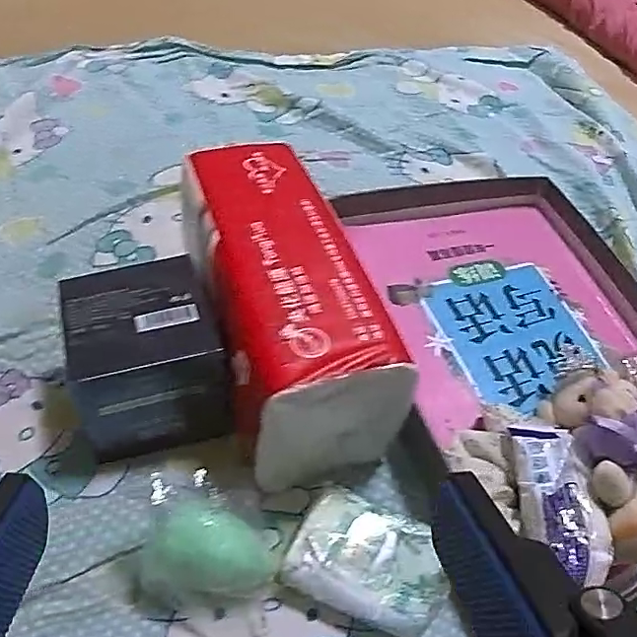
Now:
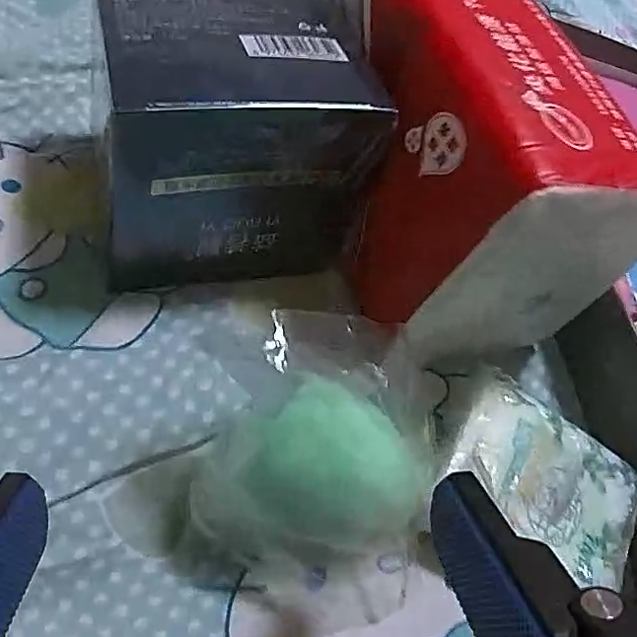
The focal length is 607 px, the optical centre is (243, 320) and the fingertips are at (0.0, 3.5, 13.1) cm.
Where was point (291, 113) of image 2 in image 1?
[163, 365]
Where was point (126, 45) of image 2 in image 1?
[73, 337]
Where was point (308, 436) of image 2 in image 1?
[180, 535]
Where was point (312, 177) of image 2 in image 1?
[190, 391]
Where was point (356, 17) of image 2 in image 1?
[208, 279]
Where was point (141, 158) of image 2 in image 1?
[89, 400]
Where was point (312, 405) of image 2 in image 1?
[184, 518]
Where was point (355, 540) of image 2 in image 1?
[237, 590]
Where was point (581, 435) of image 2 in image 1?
[399, 517]
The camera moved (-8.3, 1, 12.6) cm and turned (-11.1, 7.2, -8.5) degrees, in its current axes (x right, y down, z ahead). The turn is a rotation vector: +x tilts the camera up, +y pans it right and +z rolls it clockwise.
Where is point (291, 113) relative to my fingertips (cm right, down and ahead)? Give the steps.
Same point in image 1: (163, 365)
Lens distortion: small
Corrected for the turn = (163, 365) rotated by (11.1, -7.2, 8.5) degrees = (86, 228)
Shift in x = 86 - 291 = -205 px
Pixels from centre = 86 - 243 = -157 px
Depth = (focal length * move right - pixels from centre * move ahead) / shift = (607 * (-8.3) - (-157) * 12.6) / (-205) = (-5038.1 - (-1978.2)) / (-205) = -3059.9 / (-205) = 14.9 cm
Right of the camera ~ 1.2 cm
Down from the camera ~ -5.3 cm
Offset = (right, down, depth) - fingertips = (1.2, -5.3, 14.9) - (0.0, 3.5, 13.1) = (1.2, -8.8, 1.8) cm
Between the fingers? no
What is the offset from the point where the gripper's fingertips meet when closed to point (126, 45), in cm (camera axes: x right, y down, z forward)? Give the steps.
Same point in image 1: (73, 337)
Lens distortion: too large to triangulate
Estimated depth ~ 14.1 cm
Right of the camera ~ -3.0 cm
Down from the camera ~ -7.0 cm
Offset = (right, down, depth) - fingertips = (-3.0, -7.0, 14.1) - (0.0, 3.5, 13.1) = (-3.0, -10.5, 1.0) cm
Between the fingers? no
